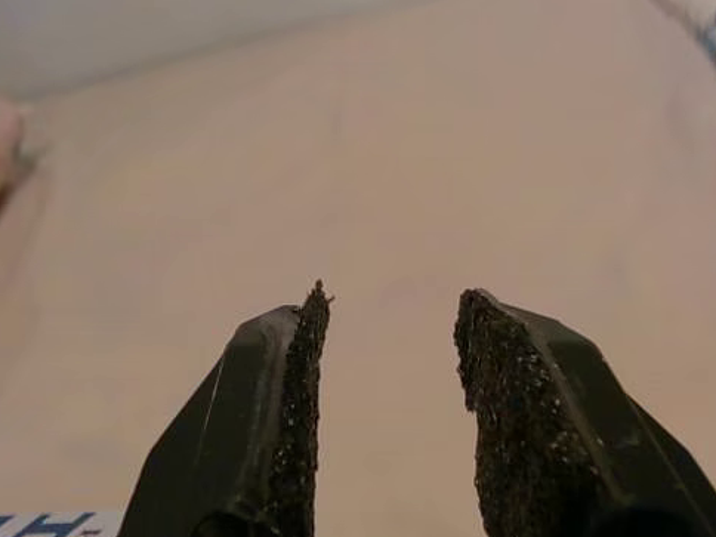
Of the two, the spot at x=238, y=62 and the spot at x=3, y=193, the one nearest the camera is the spot at x=3, y=193.
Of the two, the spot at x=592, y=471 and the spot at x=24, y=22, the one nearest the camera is the spot at x=592, y=471.
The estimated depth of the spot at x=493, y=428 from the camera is 3.6 inches.
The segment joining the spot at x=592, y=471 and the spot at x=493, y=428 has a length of 1.2 inches.
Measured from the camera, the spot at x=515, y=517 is 3.1 inches away.
